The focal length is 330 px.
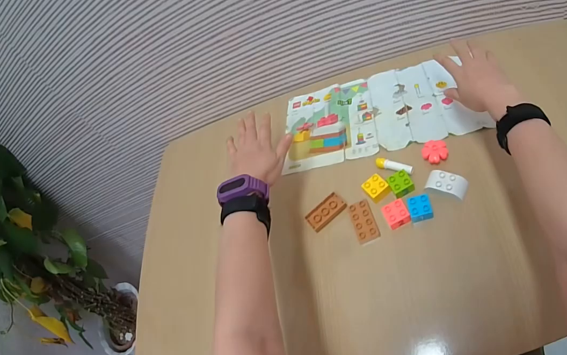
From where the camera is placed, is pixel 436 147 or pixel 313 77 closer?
pixel 436 147

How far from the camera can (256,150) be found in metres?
0.483

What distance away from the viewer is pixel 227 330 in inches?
11.07

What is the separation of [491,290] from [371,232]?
0.187 m

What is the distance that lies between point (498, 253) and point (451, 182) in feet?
0.404

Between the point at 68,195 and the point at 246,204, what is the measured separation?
0.941 metres

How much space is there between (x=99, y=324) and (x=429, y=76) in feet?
5.065

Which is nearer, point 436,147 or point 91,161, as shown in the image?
point 436,147

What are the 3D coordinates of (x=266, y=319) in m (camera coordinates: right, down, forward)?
(-0.020, 0.138, 0.303)

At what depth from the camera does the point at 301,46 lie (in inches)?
25.09

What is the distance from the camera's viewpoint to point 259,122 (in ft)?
1.735

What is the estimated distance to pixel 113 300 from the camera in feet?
4.099

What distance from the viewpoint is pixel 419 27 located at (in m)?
0.581

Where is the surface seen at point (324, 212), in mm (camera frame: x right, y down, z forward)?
(63, 53, 506)

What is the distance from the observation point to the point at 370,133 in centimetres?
55.6

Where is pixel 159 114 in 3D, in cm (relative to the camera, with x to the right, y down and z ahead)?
(-31.4, -15.4, 77.5)

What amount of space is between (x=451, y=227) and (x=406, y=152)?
14.7 cm

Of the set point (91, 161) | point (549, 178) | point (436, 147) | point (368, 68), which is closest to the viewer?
point (549, 178)

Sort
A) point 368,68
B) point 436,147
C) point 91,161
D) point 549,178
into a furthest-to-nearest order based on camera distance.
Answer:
point 91,161 → point 368,68 → point 436,147 → point 549,178

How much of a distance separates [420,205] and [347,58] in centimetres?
36.9

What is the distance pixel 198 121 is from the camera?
2.597 ft

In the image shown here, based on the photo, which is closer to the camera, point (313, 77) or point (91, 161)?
point (313, 77)

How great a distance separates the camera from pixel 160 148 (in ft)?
2.847
